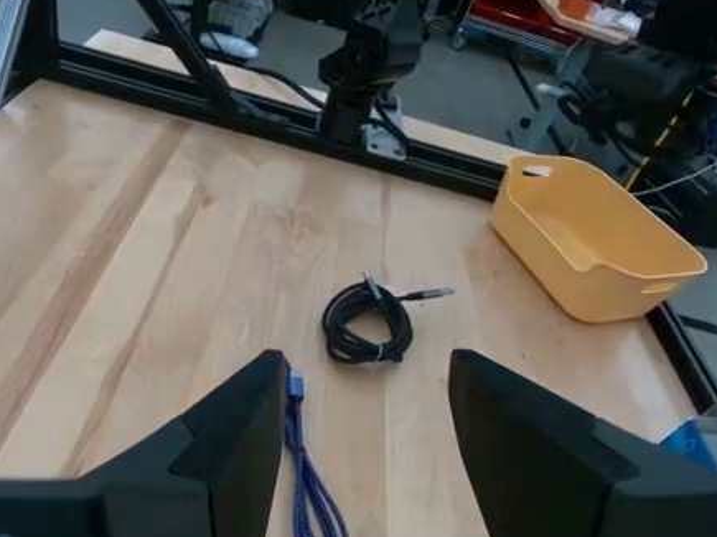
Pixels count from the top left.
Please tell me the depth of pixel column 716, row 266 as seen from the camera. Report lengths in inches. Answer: around 104.4in
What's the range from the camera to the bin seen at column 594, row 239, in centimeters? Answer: around 64.1cm
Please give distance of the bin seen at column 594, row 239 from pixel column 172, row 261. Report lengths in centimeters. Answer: around 47.9cm
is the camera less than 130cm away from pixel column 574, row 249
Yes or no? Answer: yes
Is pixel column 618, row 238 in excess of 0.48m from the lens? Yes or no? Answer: yes
